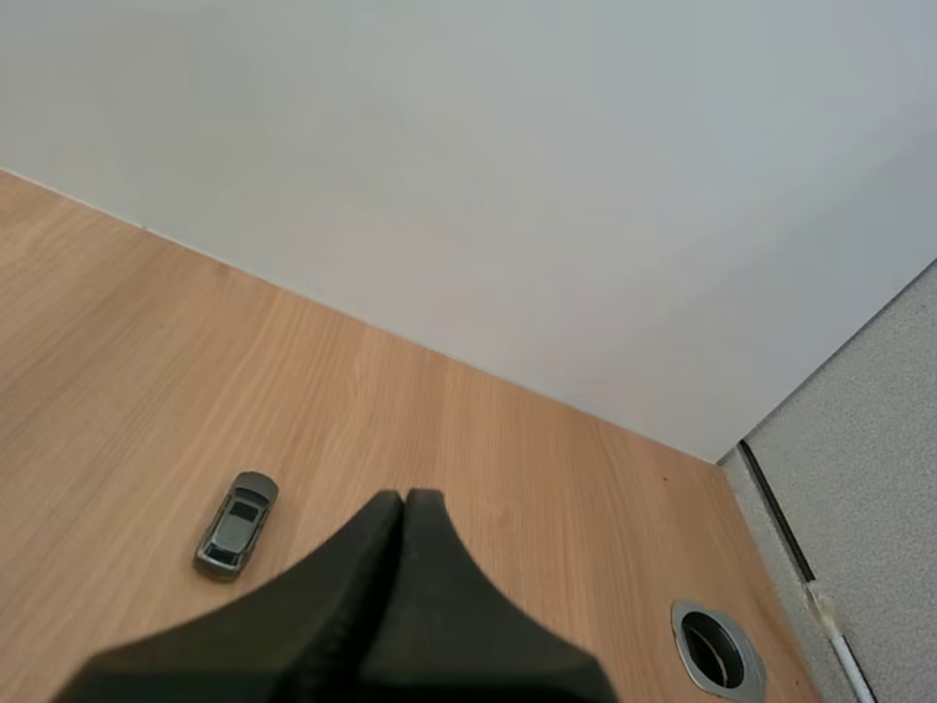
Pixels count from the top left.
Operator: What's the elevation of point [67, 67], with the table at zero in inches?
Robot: About 4.1 in
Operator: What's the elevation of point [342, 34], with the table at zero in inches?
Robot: About 8.4 in
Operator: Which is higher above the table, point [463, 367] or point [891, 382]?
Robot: Point [891, 382]
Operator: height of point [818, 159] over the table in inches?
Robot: About 11.6 in
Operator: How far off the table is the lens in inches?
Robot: About 12.1 in
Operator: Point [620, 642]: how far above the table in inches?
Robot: About 0.0 in
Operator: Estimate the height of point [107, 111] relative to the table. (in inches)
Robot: About 3.4 in
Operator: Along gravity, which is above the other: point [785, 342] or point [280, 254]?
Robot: Point [785, 342]
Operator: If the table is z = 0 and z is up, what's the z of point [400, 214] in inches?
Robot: About 4.4 in
